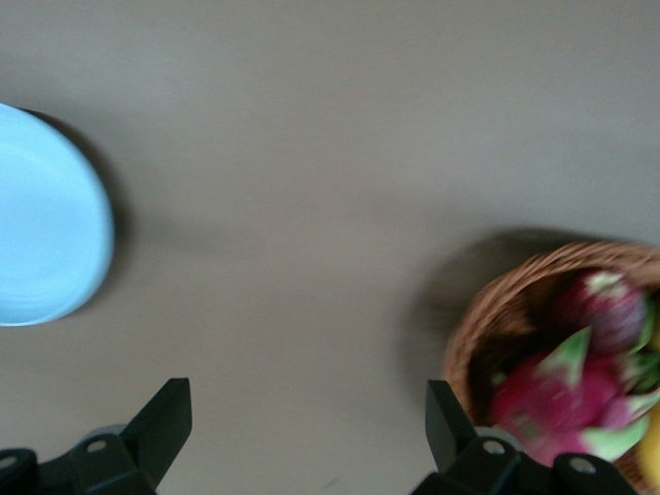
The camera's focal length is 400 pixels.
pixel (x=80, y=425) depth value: 16 inches
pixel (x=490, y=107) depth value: 14 inches
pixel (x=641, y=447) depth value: 14 inches
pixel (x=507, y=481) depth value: 4 inches
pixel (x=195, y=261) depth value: 15 inches
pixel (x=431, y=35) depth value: 13 inches
